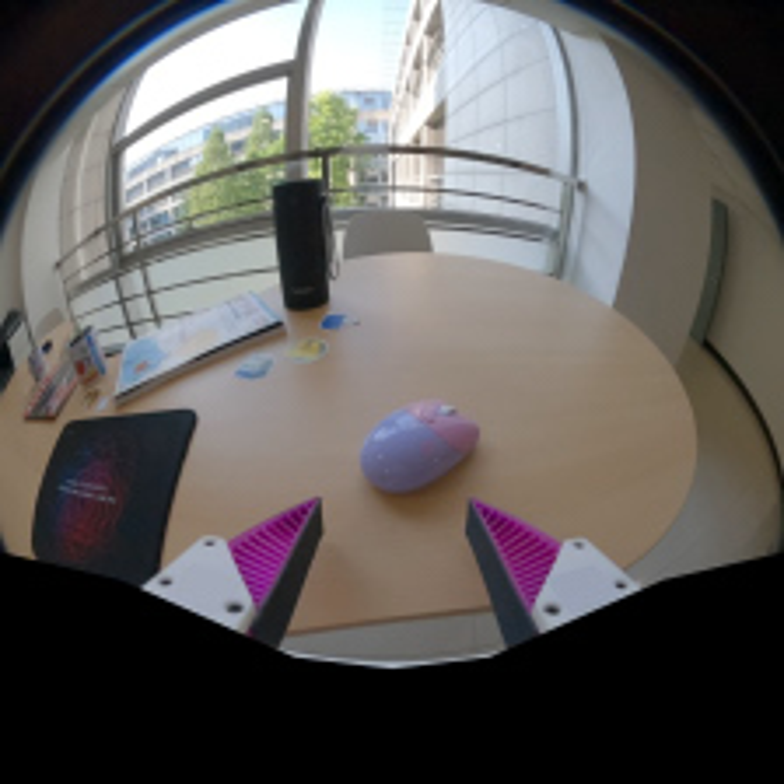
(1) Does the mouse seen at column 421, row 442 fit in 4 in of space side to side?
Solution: yes
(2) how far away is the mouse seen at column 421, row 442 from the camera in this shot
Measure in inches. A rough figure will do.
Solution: Around 8 in.
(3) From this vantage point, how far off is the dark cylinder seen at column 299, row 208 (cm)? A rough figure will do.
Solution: The dark cylinder seen at column 299, row 208 sits about 37 cm away.
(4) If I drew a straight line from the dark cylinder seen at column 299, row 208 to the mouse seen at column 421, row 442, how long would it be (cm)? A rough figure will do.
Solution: It comes to 37 cm.
